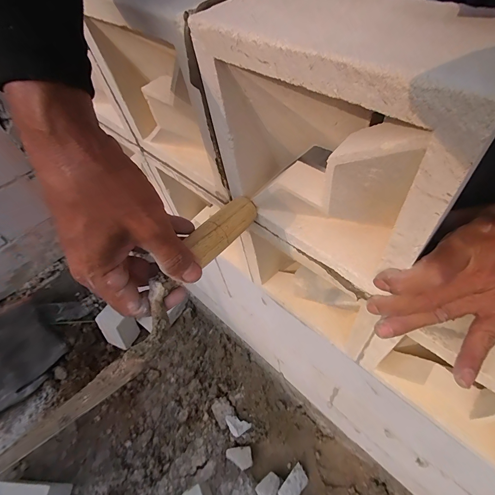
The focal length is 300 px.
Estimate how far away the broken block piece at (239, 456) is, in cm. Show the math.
Endpoints: (226, 457), (252, 457)
Actual size ≈ 7.5 cm
Apparent size = 252 - 226 = 26 px
Distance = focal length * actual size / apparent size = 300 * 7.5 / 26 = 86.5 cm
